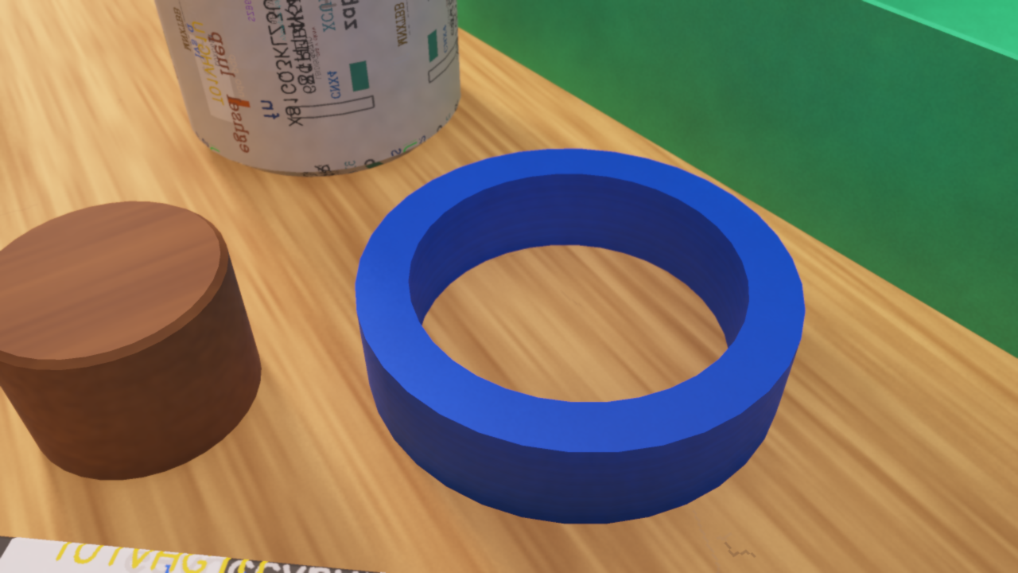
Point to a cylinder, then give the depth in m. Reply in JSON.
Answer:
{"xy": [125, 339], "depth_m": 0.157}

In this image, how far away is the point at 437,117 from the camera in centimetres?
26.3

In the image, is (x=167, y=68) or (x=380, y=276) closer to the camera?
(x=380, y=276)

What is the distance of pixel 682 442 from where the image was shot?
0.515 feet

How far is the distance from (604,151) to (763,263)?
5.6 centimetres

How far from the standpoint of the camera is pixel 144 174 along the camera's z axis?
0.260m

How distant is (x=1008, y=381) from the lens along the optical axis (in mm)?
198

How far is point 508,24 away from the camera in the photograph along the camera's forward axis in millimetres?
306

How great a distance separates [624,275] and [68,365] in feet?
0.437

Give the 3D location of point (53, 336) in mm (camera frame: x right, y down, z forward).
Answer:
(-85, 9, 158)

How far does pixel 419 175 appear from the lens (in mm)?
259

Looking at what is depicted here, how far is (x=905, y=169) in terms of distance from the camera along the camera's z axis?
8.07 inches

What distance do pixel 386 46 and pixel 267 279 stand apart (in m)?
0.072

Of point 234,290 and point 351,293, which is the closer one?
point 234,290

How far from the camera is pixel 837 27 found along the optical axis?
203 mm

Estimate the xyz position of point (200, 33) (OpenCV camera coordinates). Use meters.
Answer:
(-0.083, -0.068, 0.227)

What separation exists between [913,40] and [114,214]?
0.181 meters
